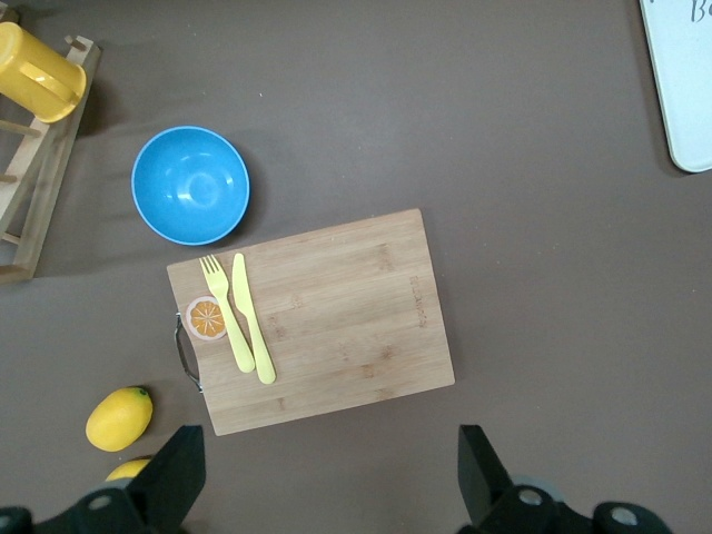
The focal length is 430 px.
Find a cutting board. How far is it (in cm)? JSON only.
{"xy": [335, 323], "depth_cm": 55.7}
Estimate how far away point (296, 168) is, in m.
0.543
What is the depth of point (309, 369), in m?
0.565
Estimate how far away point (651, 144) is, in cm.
54.9
